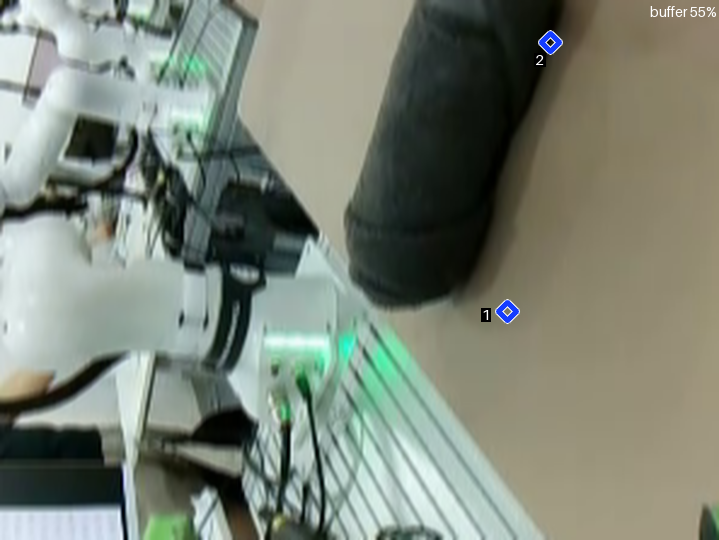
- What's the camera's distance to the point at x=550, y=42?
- roughly 48.4 centimetres
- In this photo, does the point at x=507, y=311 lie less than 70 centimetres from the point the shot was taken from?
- yes
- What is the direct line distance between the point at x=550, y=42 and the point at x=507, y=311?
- roughly 15.6 centimetres
